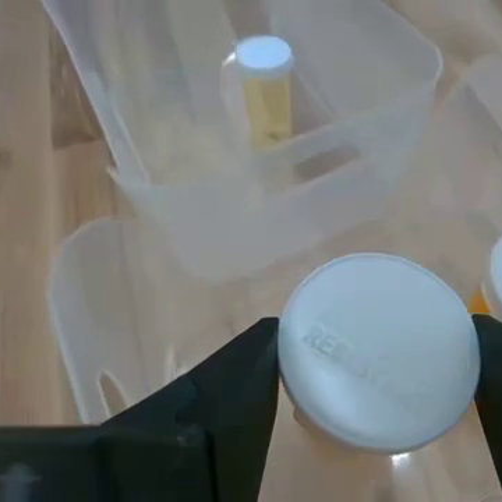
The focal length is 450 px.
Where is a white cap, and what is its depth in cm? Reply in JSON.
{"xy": [377, 342], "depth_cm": 9.9}
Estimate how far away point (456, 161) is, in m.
0.269
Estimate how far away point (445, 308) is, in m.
0.103
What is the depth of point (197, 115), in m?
0.294
